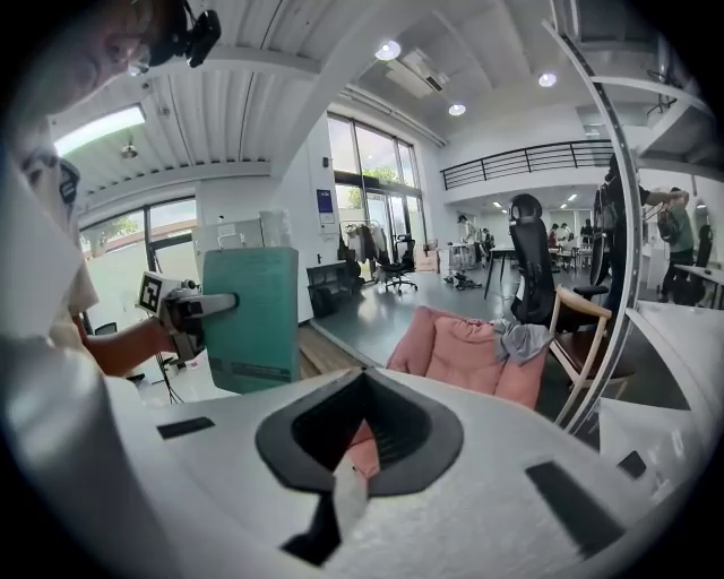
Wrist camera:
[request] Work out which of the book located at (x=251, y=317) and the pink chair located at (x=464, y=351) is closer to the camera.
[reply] book
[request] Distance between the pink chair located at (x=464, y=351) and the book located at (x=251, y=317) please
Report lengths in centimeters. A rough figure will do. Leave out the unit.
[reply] 85
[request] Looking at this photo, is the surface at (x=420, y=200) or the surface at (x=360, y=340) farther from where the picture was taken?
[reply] surface at (x=420, y=200)
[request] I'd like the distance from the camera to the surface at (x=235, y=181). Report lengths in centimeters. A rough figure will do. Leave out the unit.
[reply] 215
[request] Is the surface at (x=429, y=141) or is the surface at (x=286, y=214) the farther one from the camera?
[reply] surface at (x=429, y=141)
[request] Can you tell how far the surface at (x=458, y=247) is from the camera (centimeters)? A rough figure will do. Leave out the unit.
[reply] 471
